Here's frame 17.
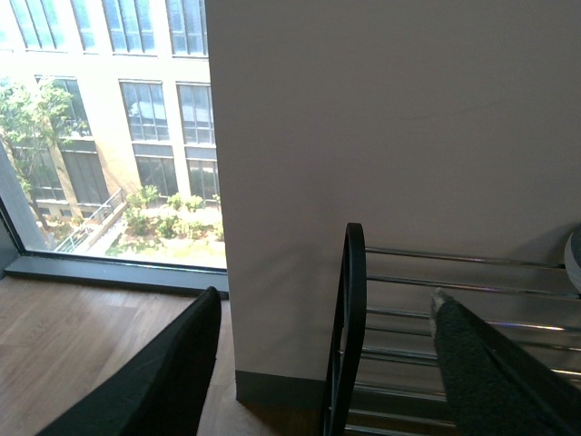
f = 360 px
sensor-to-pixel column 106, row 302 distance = 117.1 centimeters.
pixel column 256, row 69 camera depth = 42.7 centimeters.
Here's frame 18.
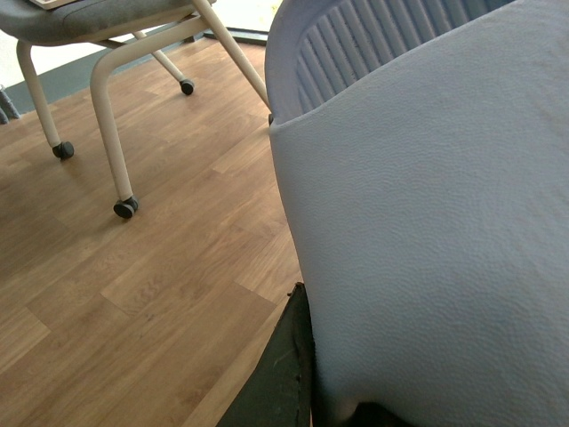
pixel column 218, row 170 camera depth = 100.2 centimeters.
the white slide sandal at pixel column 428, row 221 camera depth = 5.9 centimeters.
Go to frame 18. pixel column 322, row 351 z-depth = 6.9 centimeters.
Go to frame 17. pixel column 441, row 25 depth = 38.4 centimeters.
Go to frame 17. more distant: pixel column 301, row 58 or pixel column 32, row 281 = Pixel column 32, row 281.
